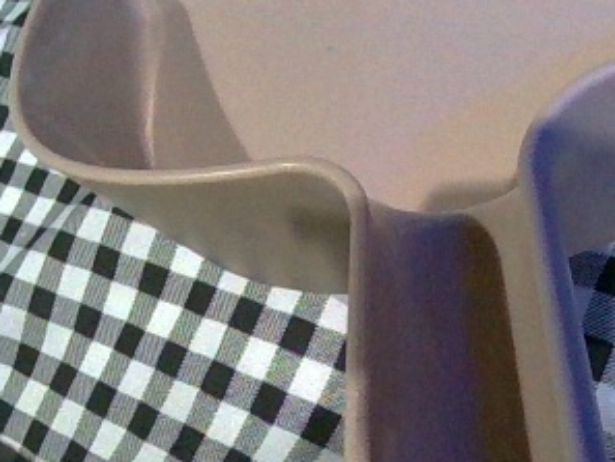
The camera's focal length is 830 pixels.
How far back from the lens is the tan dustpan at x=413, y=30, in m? ~0.22 m
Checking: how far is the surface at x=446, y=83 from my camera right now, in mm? ~209 mm
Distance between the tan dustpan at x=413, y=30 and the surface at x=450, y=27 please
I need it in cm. ~1 cm
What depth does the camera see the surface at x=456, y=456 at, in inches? ~4 in
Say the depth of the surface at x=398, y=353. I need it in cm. ~10 cm
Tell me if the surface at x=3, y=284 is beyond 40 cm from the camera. no
